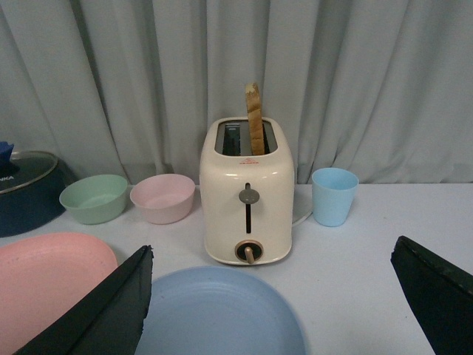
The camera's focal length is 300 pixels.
To approach the blue cup from its side facing away from the gripper, should you come in from the right or left, in the camera's view? Right.
After mirroring the image top-to-bottom, is the pink plate at (48, 270) on the left or right side? Left.
Should a person facing the camera turn left to look at the blue cup? Yes.
